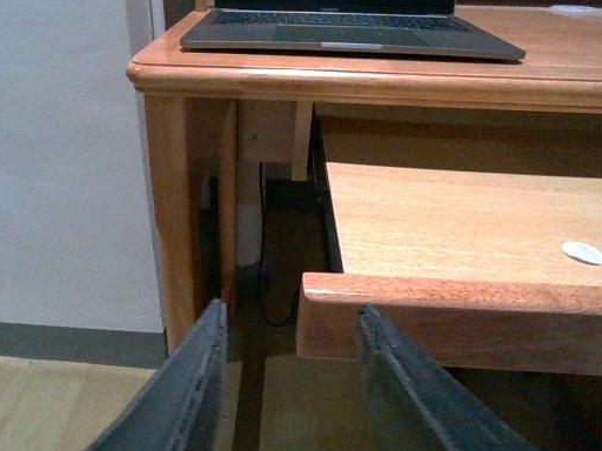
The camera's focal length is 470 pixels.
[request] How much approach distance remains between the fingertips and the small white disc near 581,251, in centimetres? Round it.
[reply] around 17cm
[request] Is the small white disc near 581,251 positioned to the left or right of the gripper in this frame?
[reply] right
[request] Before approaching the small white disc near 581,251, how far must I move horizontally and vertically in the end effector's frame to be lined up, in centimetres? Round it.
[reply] right 21cm, down 10cm
